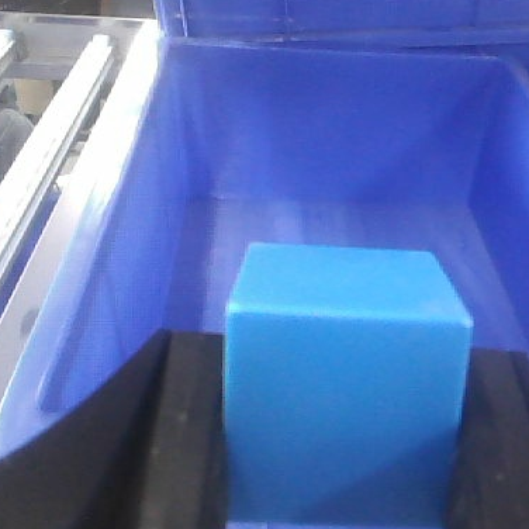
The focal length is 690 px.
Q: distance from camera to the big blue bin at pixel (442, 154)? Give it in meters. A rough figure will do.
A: 0.73 meters
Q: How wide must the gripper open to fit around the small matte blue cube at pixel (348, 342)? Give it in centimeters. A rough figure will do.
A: 3 centimeters
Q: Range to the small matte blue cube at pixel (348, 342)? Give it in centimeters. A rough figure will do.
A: 9 centimeters
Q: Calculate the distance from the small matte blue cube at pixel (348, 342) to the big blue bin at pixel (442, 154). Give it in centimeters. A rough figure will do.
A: 66 centimeters
